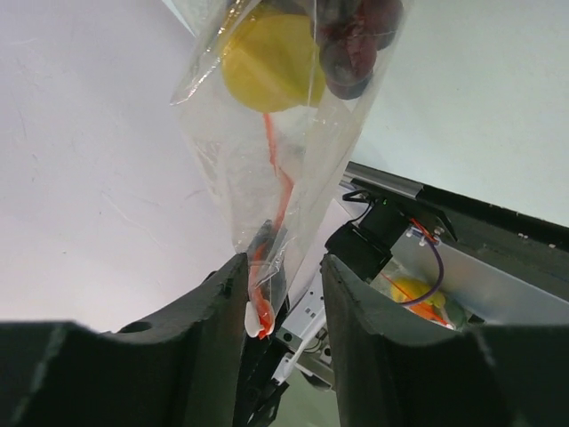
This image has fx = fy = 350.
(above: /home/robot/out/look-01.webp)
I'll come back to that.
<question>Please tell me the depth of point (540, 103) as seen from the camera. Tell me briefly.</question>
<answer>Approximately 0.206 metres.</answer>
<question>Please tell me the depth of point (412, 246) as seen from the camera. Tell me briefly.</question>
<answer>That's 0.698 metres.</answer>
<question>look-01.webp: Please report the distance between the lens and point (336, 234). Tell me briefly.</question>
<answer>Depth: 0.549 metres.</answer>
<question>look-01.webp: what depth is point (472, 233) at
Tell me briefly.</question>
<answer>Depth: 0.432 metres.</answer>
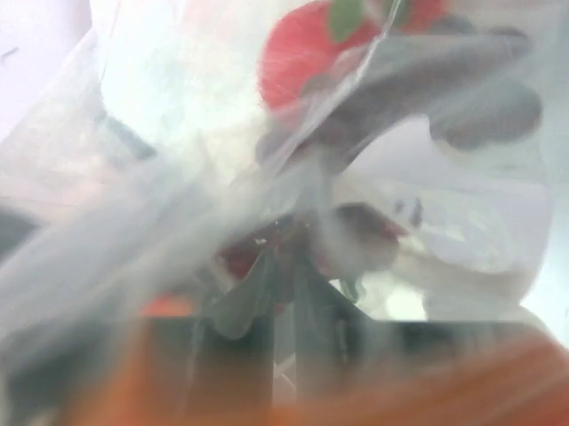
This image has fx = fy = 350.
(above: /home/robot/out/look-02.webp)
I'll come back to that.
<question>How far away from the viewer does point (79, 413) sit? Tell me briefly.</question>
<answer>That's 0.029 metres.</answer>
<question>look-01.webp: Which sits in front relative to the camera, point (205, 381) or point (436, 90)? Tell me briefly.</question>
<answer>Point (205, 381) is the nearer one.</answer>
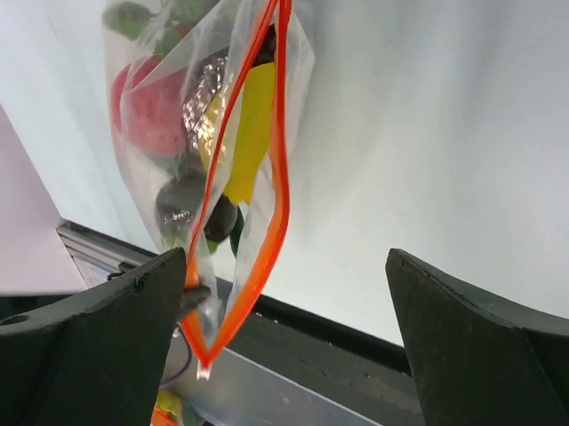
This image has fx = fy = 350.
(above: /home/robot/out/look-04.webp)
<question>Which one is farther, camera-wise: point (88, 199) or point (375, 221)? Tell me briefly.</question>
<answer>Point (88, 199) lies farther out.</answer>
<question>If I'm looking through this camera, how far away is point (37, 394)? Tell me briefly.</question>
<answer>I'd say 0.063 metres.</answer>
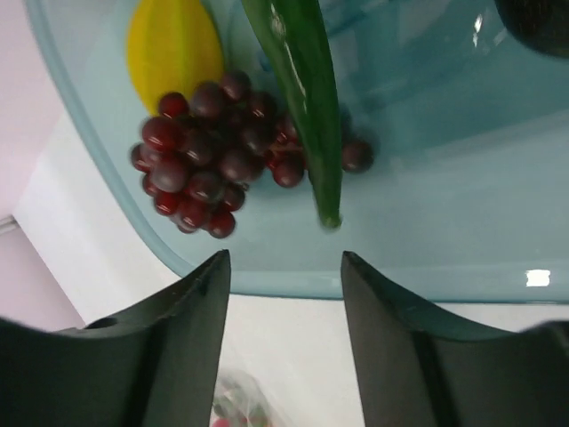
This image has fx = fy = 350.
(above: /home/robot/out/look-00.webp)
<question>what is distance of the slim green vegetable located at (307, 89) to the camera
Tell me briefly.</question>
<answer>Its depth is about 0.167 metres.</answer>
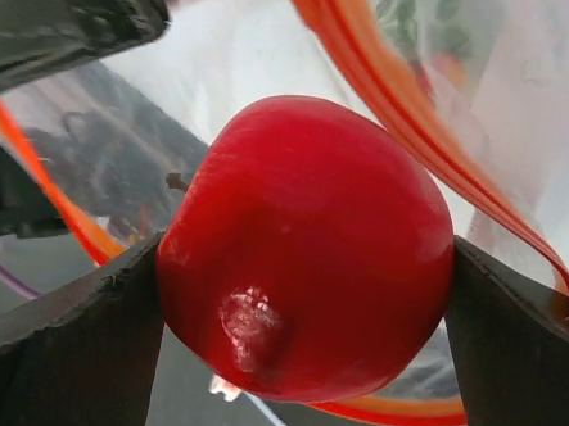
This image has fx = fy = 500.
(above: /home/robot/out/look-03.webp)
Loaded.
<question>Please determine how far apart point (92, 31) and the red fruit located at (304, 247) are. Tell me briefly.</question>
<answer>The distance is about 0.058 metres.</answer>
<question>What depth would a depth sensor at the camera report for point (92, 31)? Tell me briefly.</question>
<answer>Its depth is about 0.084 metres.</answer>
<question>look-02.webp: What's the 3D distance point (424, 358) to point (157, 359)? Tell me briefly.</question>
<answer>It comes to 0.024 metres.</answer>
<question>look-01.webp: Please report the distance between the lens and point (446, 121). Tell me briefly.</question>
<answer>It's about 0.287 metres away.</answer>
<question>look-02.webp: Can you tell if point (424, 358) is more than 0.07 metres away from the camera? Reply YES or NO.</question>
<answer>NO</answer>
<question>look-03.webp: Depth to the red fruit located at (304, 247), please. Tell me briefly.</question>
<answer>The red fruit located at (304, 247) sits about 0.108 metres away.</answer>
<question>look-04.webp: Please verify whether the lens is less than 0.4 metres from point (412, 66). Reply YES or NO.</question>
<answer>YES</answer>
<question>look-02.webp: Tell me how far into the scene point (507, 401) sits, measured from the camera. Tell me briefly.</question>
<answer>The camera is 0.029 metres from point (507, 401).</answer>
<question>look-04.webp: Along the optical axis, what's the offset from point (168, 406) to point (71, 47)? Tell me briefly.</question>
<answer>Around -0.416 metres, I think.</answer>
